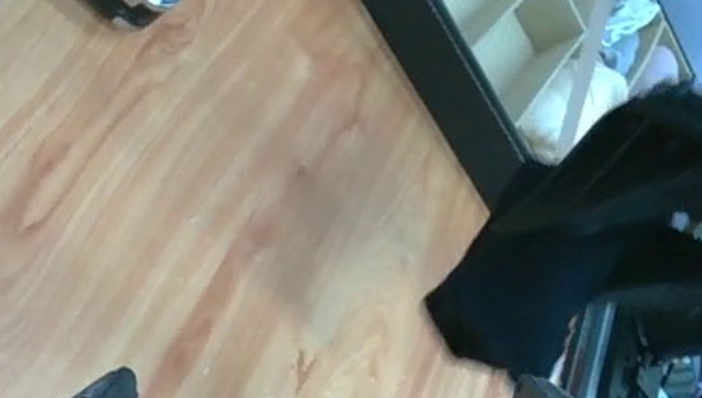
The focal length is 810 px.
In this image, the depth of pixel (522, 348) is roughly 12.5 in.
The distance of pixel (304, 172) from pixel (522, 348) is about 7.3 in.
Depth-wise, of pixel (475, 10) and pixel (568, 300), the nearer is pixel (568, 300).
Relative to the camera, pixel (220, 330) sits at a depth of 15.2 in.
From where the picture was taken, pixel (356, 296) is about 18.1 in away.
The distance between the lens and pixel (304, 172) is 18.1 in.
